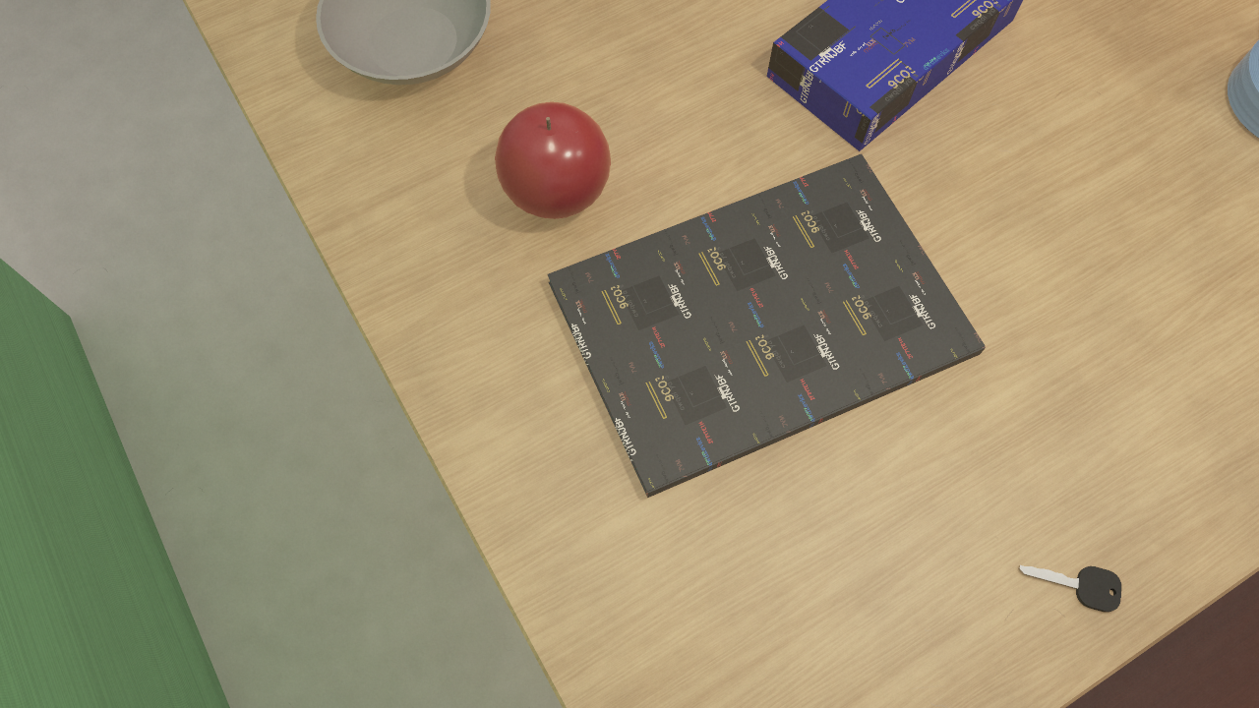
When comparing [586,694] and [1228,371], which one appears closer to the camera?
[586,694]

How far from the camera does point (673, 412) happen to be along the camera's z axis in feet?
1.974

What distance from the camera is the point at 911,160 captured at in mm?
690

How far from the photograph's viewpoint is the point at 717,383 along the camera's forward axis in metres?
0.610

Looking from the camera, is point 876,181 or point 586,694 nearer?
point 586,694

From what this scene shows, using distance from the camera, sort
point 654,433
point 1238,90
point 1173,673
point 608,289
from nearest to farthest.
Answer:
point 654,433 < point 608,289 < point 1238,90 < point 1173,673

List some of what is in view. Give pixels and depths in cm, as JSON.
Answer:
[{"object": "bowl", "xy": [401, 35], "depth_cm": 73.0}, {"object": "book", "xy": [759, 322], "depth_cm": 62.7}]

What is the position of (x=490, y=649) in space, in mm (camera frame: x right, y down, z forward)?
(-165, 350, 1161)

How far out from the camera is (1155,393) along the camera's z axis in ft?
2.033

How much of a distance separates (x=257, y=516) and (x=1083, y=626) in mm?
983

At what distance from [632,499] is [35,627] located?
544 mm

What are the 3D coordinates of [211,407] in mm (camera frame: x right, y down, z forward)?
(-546, 70, 1284)

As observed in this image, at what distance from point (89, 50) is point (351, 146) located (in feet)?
3.584

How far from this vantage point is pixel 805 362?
2.019 feet

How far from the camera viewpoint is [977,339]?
622mm

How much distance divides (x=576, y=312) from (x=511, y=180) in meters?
0.093

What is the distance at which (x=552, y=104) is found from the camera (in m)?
0.631

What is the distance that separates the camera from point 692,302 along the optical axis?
632mm
